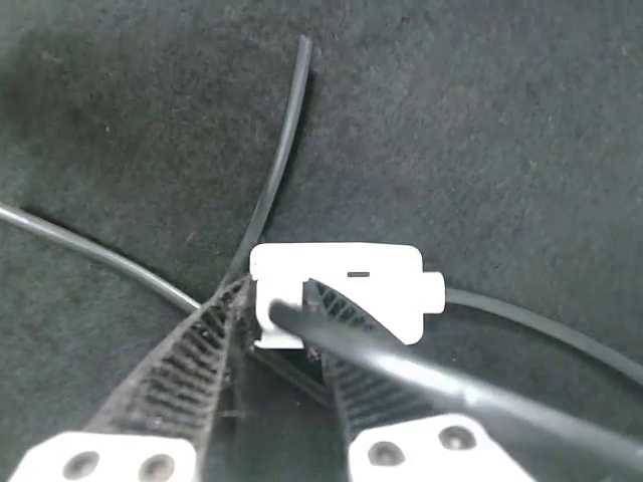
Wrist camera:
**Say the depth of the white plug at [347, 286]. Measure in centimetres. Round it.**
13 centimetres

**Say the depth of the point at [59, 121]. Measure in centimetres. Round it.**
15 centimetres

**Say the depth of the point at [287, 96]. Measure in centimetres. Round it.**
15 centimetres

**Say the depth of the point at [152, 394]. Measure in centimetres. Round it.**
9 centimetres

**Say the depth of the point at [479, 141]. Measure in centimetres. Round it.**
14 centimetres

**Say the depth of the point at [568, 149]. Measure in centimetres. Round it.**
14 centimetres

